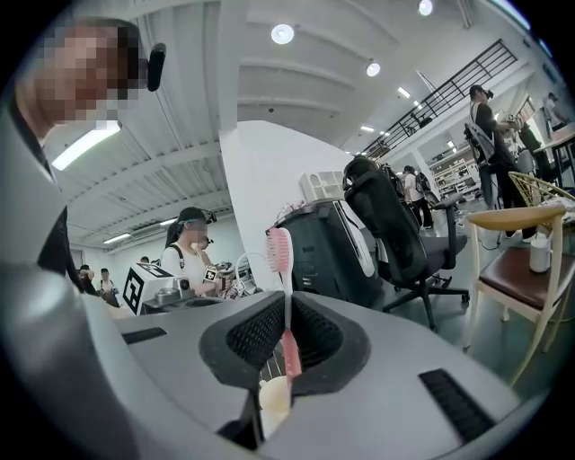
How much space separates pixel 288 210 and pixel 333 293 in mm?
744

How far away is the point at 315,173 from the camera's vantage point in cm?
256.0

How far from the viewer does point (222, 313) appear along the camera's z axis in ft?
0.207

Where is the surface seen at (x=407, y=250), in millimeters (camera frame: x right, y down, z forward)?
(660, 132, 595)

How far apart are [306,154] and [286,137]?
0.641m

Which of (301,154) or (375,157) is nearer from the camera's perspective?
(301,154)

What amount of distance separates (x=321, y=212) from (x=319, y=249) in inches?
11.27

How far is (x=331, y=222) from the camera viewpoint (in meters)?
1.060

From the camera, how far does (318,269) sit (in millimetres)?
1026

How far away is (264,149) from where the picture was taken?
2560mm

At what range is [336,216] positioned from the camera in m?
1.099

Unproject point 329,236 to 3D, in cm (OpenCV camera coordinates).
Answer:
(33.0, 8.2, 103.0)

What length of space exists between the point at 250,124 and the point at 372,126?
621.0 centimetres

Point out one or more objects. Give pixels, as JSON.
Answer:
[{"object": "pink toothbrush", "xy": [280, 255]}]

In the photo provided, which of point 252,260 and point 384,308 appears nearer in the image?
point 384,308

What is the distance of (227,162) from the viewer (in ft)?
4.512

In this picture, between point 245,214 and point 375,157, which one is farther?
point 375,157

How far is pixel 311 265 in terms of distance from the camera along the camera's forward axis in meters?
1.067
